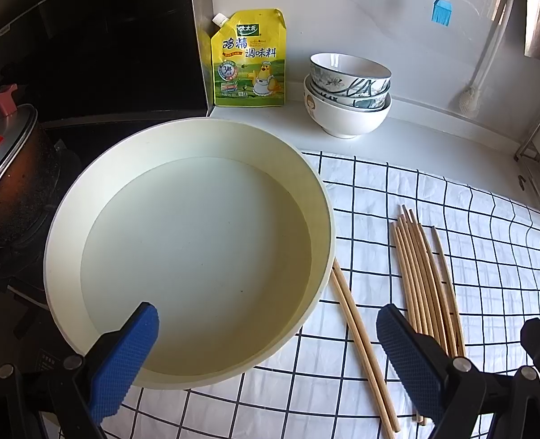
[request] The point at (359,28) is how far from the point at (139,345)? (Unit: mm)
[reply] 477 mm
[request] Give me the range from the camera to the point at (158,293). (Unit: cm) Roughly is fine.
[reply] 25 cm
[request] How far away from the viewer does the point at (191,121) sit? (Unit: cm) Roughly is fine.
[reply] 31 cm
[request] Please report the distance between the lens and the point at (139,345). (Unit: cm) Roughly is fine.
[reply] 9 cm
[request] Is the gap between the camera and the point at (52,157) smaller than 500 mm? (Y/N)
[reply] Y
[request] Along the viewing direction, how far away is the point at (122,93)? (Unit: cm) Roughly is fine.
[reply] 41 cm
